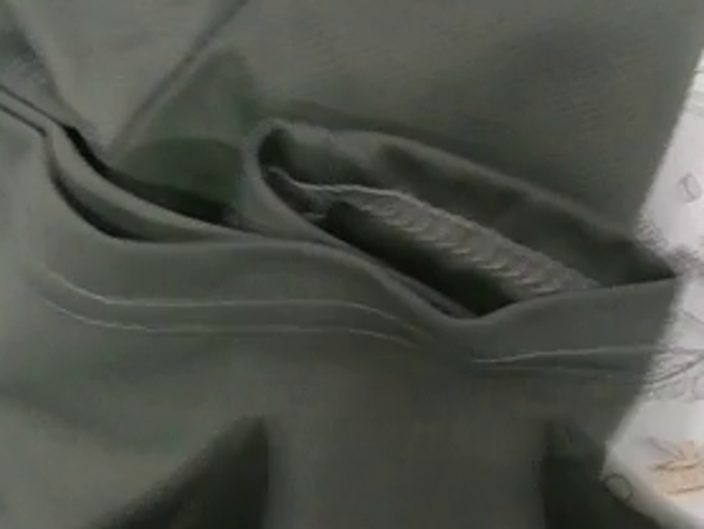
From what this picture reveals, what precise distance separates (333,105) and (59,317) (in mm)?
65

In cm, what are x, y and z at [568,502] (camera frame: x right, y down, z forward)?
(2.7, 2.9, 12.0)

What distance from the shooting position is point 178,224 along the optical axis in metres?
0.174

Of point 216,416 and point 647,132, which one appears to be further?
point 216,416

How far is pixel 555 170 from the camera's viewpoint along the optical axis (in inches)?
6.70

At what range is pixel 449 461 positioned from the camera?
183 mm

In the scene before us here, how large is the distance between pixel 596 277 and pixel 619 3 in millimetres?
46

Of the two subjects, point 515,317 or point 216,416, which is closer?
point 515,317

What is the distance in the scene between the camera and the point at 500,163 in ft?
0.560

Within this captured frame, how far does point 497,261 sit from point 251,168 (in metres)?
0.045

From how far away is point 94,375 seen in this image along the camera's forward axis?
0.192m

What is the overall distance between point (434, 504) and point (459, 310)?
0.130 ft

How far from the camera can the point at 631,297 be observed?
0.169 meters

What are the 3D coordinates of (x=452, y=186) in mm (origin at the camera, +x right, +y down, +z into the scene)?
(17, -13, 169)

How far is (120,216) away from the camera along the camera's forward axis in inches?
6.99

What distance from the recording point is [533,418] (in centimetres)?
18.0

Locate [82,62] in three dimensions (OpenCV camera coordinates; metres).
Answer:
(-0.046, -0.034, 0.174)

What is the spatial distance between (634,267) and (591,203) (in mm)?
13

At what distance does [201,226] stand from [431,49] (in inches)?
1.95

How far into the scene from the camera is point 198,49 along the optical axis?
17.4 centimetres

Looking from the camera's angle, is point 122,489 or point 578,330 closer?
point 578,330
